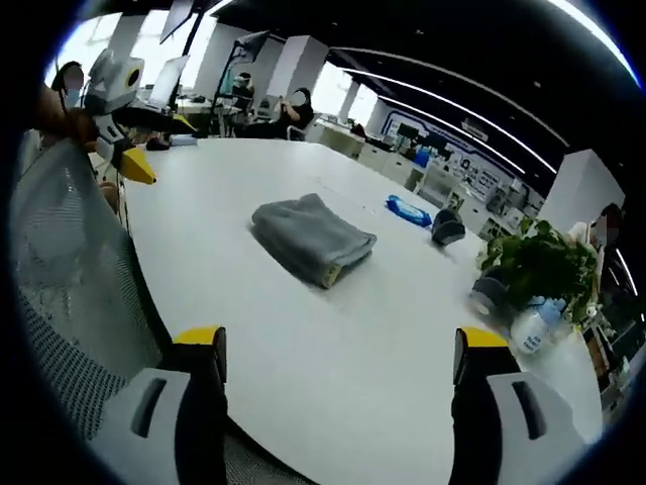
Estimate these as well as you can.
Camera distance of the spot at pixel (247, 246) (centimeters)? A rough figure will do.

33 centimeters from the camera.

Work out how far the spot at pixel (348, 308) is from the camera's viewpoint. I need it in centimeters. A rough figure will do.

It's 30 centimeters away.

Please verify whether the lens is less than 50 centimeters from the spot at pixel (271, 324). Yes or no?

Yes

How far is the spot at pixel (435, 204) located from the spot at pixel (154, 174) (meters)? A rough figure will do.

Best guess: 2.78 meters.

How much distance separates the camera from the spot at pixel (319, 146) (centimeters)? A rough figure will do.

Roughly 130 centimeters.

